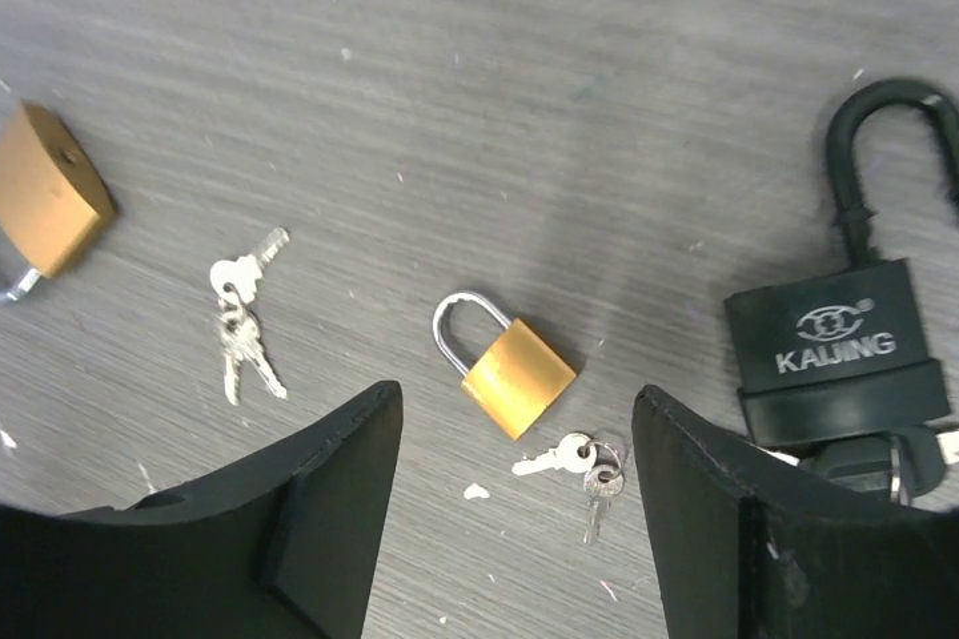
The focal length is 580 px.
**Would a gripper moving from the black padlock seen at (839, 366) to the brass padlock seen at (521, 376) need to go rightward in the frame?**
no

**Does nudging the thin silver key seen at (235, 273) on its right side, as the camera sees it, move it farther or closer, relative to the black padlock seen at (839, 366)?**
farther

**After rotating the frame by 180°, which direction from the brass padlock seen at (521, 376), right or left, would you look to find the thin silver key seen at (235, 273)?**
right

